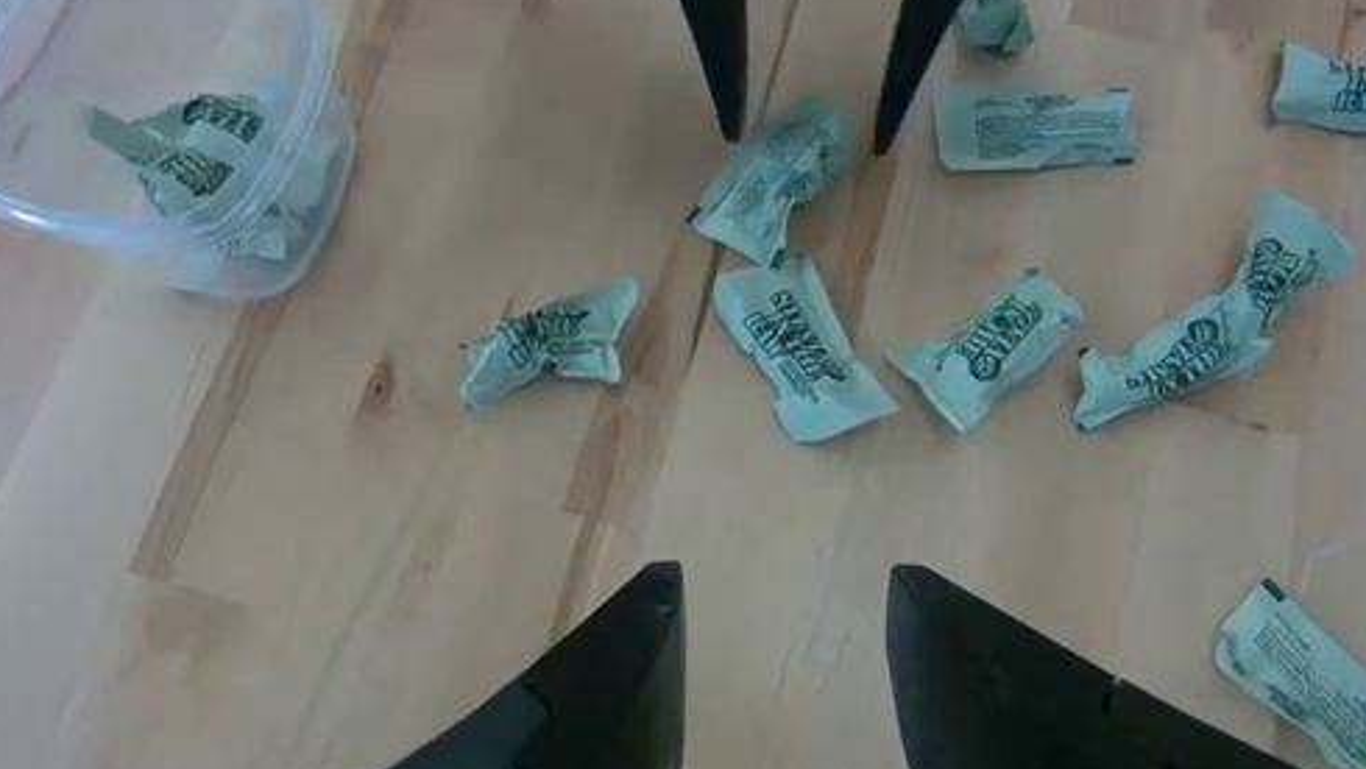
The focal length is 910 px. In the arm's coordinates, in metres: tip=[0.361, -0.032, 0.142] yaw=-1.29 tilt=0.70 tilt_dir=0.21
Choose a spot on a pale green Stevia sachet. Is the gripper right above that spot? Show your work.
Pale green Stevia sachet: at (968, 366)
Where the gripper would land: (721, 695)
Gap right in the image ~ 0.067 m
Gap up in the image ~ 0.086 m
Image right, in the arm's axes = (cos(yaw), sin(yaw)) = (cos(-1.29), sin(-1.29)) = (0.277, -0.961)
Image up, in the arm's axes = (-sin(yaw), cos(yaw)) = (0.961, 0.277)
Move = gap right * image right + gap up * image up = 0.067 * (0.277, -0.961) + 0.086 * (0.961, 0.277) = (0.101, -0.041) m
New position = tip + move = (0.361, -0.032) + (0.101, -0.041) = (0.462, -0.073) m
Length of the move = sqrt(0.101**2 + (-0.041)**2) = 0.109 m
Lined up (within 0.02 m)? 0.109 >= 0.02, so no
